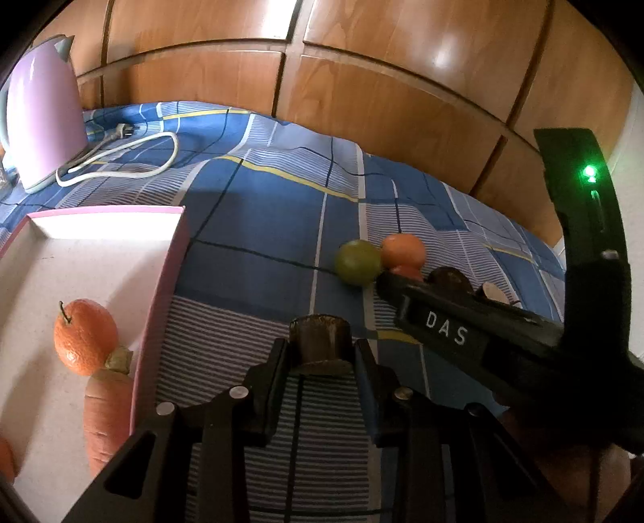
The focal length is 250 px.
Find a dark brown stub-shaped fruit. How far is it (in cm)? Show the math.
Location: (320, 336)
Edge pixels: (290, 345), (352, 345)
Apparent size = 352 − 290 = 62 px
Actual size ≈ 3.0 cm
Distance from the camera = focal length × actual size ÷ apparent size = 250 × 3.0 ÷ 62 = 12.1 cm
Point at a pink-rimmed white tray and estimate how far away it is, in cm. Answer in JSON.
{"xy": [161, 306], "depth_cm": 10.7}
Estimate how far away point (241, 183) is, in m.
0.215
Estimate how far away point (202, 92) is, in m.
0.276
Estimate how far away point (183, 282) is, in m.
0.140
